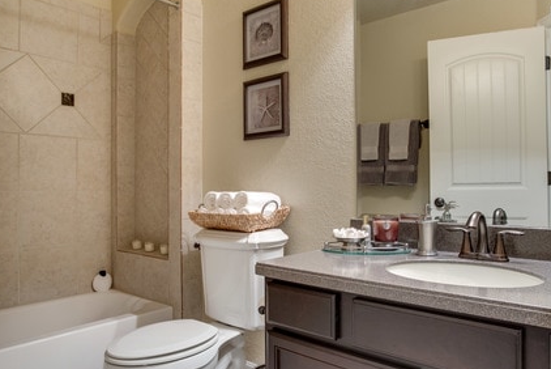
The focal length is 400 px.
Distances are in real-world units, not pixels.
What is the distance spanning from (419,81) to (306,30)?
657 mm

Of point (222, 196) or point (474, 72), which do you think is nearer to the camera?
point (474, 72)

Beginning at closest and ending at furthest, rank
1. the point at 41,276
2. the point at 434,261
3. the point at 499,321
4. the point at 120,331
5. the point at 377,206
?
the point at 499,321 → the point at 434,261 → the point at 377,206 → the point at 120,331 → the point at 41,276

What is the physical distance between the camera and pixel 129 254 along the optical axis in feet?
9.22

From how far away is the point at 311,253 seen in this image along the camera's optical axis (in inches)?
59.0

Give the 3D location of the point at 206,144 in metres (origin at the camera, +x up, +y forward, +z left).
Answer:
(0.23, 2.48, 0.40)

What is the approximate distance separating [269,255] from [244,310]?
10.8 inches

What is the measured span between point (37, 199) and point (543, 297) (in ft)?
9.21

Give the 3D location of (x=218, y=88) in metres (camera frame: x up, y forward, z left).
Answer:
(0.55, 2.42, 0.32)

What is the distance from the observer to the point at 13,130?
8.61ft

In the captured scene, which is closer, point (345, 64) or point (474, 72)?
point (474, 72)

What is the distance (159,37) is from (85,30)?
0.54 metres

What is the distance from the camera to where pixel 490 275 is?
120 cm

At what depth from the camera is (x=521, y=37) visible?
1.38m

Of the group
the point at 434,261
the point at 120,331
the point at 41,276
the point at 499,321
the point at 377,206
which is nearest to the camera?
the point at 499,321

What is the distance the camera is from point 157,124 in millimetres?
2845

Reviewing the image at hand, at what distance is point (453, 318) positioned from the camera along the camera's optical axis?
34.3 inches

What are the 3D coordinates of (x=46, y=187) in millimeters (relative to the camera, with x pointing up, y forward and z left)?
(-31, 2721, 1472)

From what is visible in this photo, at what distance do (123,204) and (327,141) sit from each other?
176 centimetres

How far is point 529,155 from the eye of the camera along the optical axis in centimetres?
135

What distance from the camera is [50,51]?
2797mm

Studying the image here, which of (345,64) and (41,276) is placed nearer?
(345,64)

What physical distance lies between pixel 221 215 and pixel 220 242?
0.13 meters
